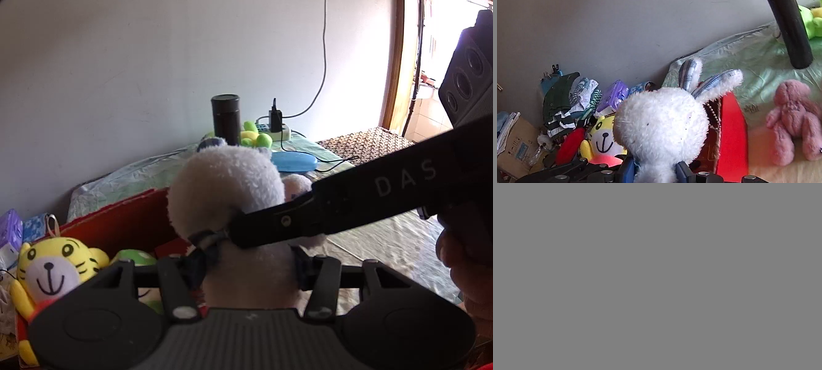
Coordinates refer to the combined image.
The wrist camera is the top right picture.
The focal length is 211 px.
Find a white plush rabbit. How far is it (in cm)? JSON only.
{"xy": [660, 123], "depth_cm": 12.7}
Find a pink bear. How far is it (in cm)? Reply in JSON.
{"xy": [793, 119], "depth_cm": 28.0}
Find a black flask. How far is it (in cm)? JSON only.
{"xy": [786, 21], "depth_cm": 32.5}
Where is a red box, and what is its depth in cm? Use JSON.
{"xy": [733, 131], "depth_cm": 28.3}
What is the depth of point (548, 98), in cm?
83.7
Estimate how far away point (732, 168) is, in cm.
25.0
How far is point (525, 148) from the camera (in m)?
1.13
